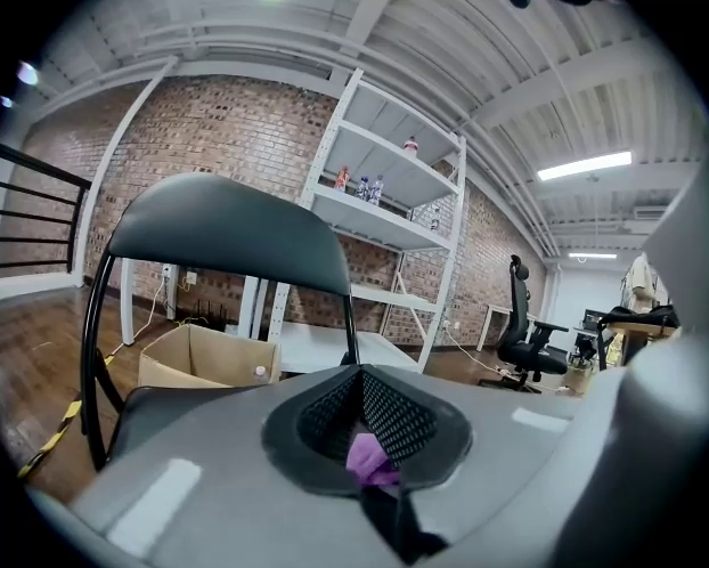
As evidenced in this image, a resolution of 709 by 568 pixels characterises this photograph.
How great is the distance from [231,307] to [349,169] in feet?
4.580

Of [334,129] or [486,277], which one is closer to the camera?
[334,129]

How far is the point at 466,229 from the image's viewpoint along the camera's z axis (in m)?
1.989

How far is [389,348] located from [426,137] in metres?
1.677

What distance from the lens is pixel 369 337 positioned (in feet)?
4.703

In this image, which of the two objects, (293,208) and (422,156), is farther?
(422,156)

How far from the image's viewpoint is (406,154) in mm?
841

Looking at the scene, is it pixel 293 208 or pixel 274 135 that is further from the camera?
pixel 274 135

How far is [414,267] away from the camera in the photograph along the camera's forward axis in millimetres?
1724

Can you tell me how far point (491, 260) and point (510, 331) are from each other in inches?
65.47

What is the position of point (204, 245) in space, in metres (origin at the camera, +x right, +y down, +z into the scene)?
(-0.232, -0.059, 0.215)

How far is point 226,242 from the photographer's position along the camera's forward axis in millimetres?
238

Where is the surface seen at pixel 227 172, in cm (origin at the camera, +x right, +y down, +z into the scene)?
(-100.9, -88.1, 104.3)

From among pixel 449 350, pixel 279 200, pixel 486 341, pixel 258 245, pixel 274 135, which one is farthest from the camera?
pixel 486 341

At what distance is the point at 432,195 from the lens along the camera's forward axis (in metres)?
1.200

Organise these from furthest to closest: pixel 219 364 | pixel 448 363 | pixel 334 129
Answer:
pixel 448 363, pixel 334 129, pixel 219 364

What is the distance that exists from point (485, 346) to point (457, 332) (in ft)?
3.593

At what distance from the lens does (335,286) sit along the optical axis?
364 mm

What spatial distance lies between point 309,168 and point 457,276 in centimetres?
204.3

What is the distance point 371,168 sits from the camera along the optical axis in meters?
1.082

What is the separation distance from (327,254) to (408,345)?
176.6cm

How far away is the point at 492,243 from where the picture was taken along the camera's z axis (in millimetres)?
2269

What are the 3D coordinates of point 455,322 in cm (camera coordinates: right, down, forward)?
(135.5, 51.6, 209.0)
